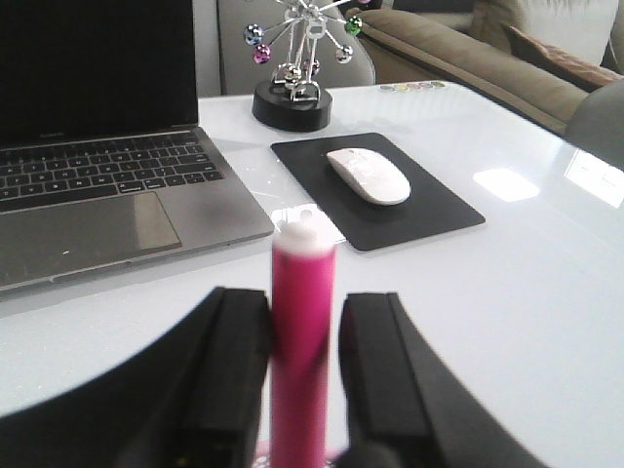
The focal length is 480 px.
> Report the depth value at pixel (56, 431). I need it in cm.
6.2
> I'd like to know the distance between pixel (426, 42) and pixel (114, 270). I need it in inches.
49.1
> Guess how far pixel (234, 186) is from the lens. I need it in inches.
18.6
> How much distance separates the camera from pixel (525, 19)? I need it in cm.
152.3
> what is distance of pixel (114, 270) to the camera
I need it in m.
0.367
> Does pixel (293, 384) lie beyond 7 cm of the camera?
Yes.
